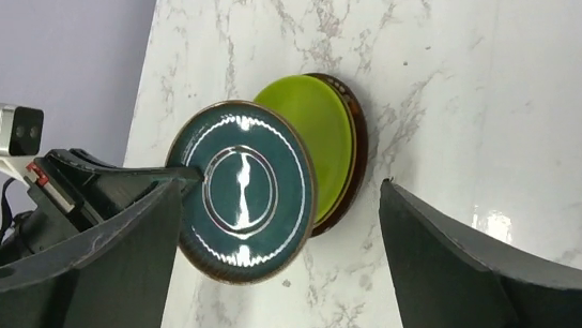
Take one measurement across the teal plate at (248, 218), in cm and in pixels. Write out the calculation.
Actual size ≈ 13.9 cm
Opposite edges: (230, 101), (256, 281)
Size in pixels = √((256 - 230)² + (281 - 101)²) = 182 px
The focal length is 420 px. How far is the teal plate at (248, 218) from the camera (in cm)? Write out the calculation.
Distance = focal length × actual size / size in pixels = 420 × 13.9 / 182 = 32.1 cm
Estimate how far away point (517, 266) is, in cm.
7.5
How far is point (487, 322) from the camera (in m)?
0.071
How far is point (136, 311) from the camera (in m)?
0.102
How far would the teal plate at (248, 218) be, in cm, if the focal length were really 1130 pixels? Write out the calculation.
Distance = focal length × actual size / size in pixels = 1130 × 13.9 / 182 = 86.3 cm
